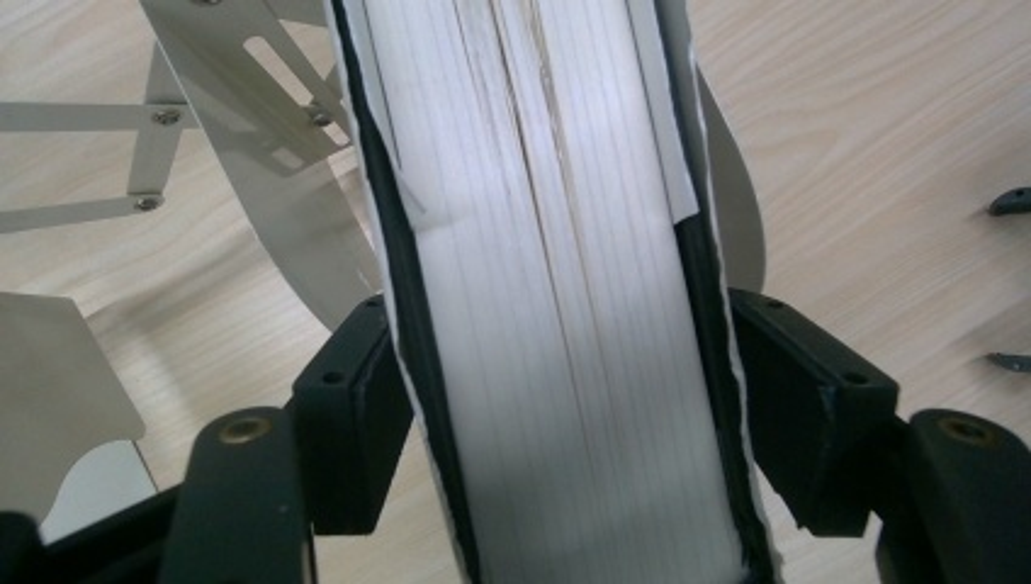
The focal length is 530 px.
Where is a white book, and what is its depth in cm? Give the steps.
Position in the image: (516, 86)
Opposite edges: (431, 315), (680, 260)
Apparent size = √((680 - 431)² + (315 - 260)²) = 255 px
True size ≈ 4.0 cm
Depth = focal length × true size / apparent size = 530 × 4.0 / 255 = 8.3 cm
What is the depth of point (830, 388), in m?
0.07
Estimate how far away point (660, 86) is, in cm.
8.4
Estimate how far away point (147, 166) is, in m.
0.19
